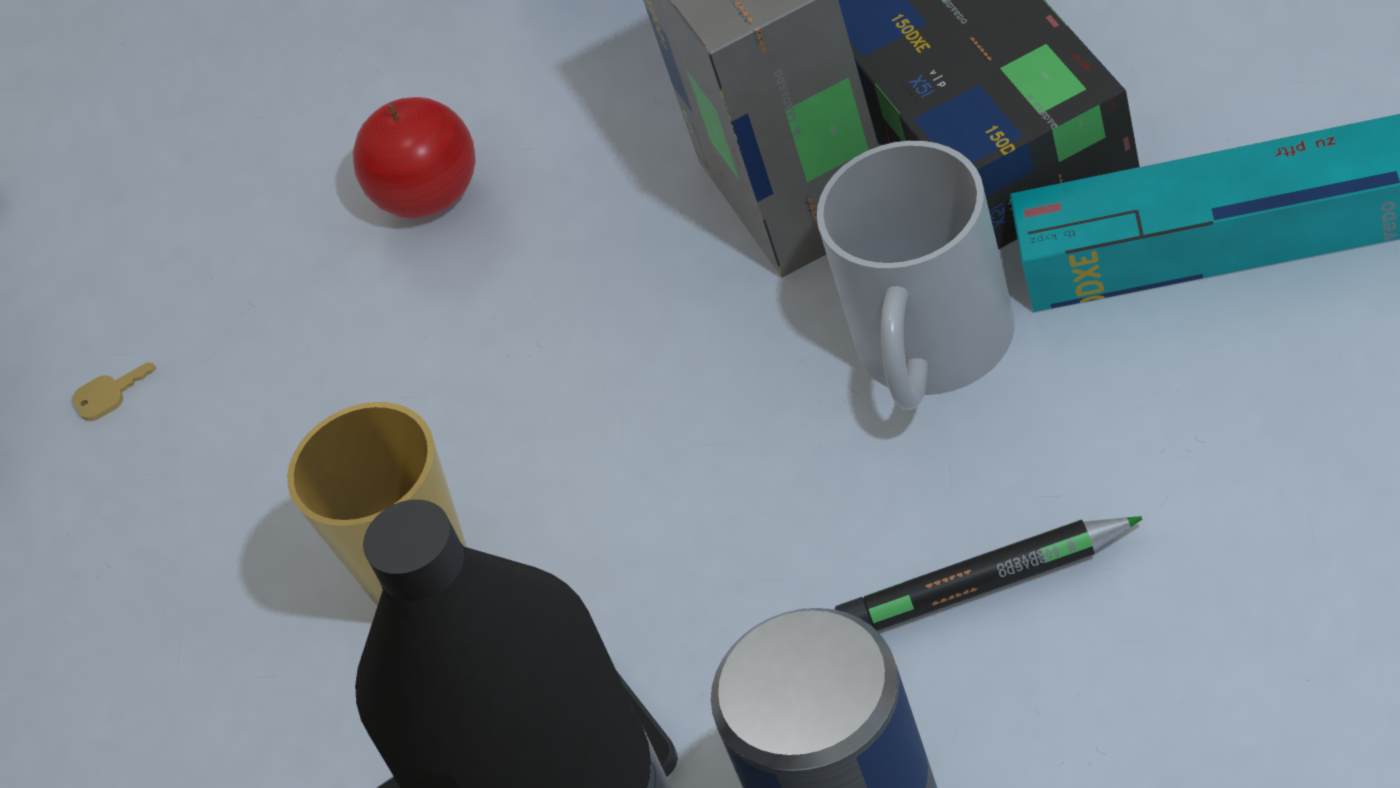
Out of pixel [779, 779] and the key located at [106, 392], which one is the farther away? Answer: the key located at [106, 392]
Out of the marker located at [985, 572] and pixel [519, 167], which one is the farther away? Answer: pixel [519, 167]
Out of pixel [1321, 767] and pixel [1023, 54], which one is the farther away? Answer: pixel [1023, 54]
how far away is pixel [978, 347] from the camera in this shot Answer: 1.35 m
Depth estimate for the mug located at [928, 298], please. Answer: 1.32 m
